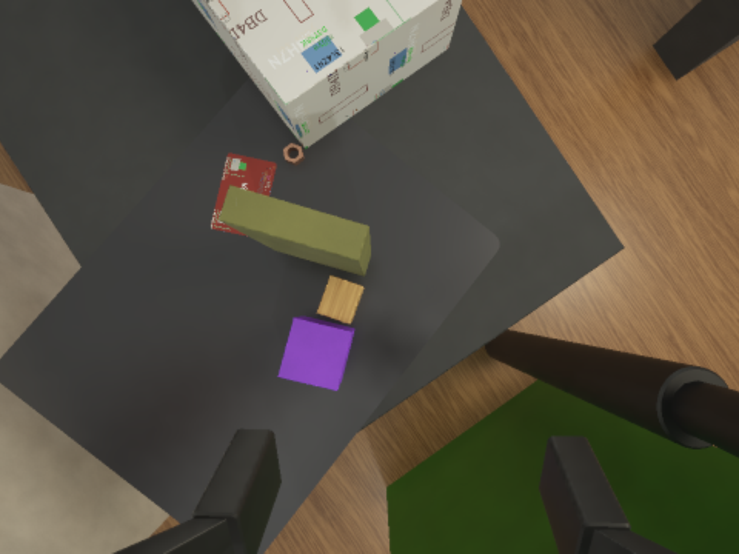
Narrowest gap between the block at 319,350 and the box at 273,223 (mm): 58
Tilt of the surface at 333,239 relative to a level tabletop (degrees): 0
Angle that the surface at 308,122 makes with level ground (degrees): 90
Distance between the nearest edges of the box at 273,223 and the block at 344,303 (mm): 10
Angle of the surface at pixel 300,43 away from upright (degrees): 90
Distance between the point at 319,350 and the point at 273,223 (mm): 151
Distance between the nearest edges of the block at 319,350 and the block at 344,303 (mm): 6
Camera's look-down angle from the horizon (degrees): 86
